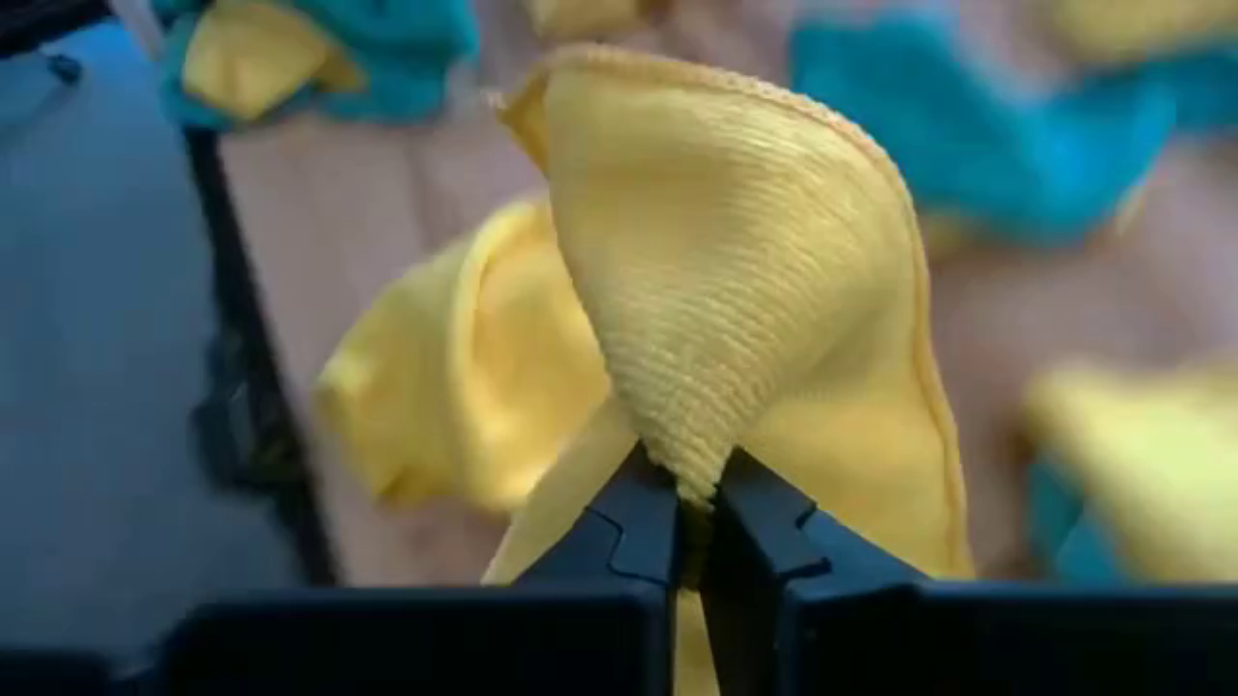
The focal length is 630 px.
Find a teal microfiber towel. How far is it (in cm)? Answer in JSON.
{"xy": [1012, 161], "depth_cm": 33.7}
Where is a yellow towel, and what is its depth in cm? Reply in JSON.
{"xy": [1136, 434], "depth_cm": 28.3}
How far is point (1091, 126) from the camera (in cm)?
38.2
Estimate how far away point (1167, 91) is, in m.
0.396
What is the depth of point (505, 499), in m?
0.292
